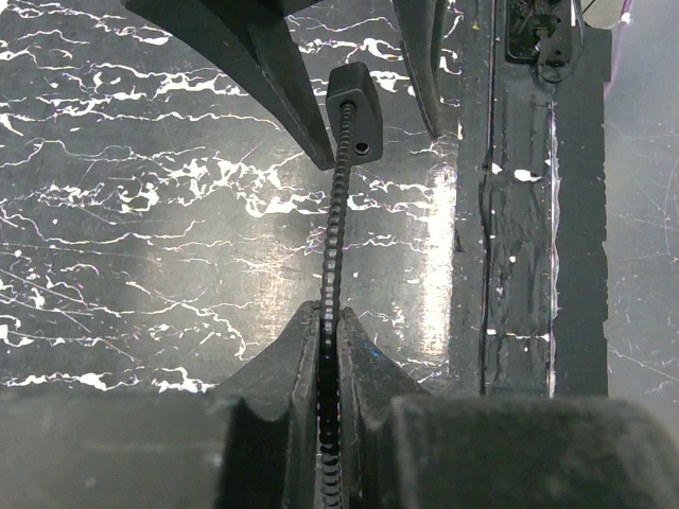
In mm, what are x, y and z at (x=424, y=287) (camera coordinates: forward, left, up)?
(460, -86, -34)

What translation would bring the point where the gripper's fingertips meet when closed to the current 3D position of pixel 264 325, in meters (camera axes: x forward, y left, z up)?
(0.303, 0.070, -0.050)

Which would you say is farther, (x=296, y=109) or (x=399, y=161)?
(x=399, y=161)

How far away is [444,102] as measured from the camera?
49.7cm

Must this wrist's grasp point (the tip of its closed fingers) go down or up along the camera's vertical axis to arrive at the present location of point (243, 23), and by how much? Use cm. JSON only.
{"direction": "up", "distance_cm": 11.0}

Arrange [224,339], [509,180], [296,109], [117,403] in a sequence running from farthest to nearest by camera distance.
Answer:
[509,180]
[224,339]
[296,109]
[117,403]

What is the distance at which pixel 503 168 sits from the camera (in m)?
0.486

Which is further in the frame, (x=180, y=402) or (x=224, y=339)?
(x=224, y=339)

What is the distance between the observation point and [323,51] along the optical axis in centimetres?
50.7

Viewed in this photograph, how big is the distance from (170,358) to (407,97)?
36.7 centimetres

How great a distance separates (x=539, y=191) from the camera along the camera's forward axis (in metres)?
0.480

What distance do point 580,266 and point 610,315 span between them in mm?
55

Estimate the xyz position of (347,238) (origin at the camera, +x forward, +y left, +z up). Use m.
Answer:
(0.468, -0.008, 0.017)

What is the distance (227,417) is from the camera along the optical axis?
0.035 meters

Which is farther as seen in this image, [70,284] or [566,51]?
[566,51]

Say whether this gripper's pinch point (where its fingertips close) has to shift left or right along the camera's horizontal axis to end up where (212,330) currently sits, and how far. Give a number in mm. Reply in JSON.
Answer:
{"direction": "left", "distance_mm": 121}

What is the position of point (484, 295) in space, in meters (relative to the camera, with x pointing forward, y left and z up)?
(0.464, -0.146, -0.041)

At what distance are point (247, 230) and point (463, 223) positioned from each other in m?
0.221

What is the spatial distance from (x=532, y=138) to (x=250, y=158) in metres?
0.299

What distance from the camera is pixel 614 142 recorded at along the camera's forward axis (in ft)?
1.599

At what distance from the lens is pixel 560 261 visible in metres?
0.463

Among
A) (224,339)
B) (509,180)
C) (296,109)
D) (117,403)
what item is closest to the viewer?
(117,403)

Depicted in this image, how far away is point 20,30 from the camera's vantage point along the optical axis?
51.1 centimetres

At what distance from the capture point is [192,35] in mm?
171

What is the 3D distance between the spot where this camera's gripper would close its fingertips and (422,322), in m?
0.321

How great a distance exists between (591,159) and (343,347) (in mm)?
477

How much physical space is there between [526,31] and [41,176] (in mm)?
548
